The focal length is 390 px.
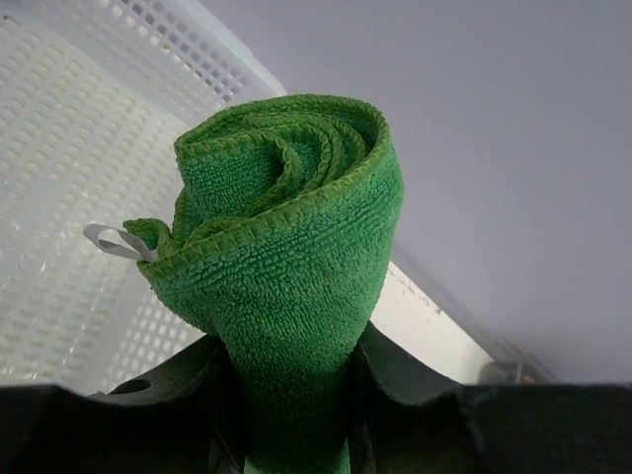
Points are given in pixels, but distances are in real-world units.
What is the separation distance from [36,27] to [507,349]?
818 mm

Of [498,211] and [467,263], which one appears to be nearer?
[498,211]

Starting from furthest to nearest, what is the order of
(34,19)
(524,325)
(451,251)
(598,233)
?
(524,325) → (451,251) → (598,233) → (34,19)

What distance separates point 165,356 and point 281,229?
0.33m

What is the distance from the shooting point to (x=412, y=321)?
0.61 meters

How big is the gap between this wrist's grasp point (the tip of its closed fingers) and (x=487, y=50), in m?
0.25

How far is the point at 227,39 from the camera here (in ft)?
1.07

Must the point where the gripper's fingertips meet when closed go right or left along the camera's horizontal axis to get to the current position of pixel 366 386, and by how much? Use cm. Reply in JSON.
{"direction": "right", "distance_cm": 1.7}

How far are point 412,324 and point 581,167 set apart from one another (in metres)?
0.35

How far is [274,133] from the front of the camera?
9.9 centimetres

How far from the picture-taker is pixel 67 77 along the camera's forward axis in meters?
0.32

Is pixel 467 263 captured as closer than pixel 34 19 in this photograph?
No

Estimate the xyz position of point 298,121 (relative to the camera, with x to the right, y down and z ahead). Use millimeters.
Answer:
(-7, -33, 108)

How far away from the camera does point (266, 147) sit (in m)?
0.10

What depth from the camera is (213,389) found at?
79 mm

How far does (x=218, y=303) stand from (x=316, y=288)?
21mm

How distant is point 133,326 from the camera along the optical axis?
341mm

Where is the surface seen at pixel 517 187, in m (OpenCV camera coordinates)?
(0.200, -0.054, 0.391)

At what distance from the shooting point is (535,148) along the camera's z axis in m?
0.34

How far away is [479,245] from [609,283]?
0.522 feet

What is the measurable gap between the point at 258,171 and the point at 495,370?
757mm

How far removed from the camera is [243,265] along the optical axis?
77 mm

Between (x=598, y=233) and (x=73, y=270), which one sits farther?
(x=598, y=233)

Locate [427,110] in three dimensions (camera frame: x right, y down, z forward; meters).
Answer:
(0.096, -0.120, 0.352)

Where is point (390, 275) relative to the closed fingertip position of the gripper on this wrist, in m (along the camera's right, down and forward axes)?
(0.112, 0.028, 0.438)

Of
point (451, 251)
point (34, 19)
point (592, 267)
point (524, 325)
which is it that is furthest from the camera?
point (524, 325)

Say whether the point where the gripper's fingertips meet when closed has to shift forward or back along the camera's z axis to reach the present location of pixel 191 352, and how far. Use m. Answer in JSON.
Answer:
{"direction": "back", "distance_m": 0.055}
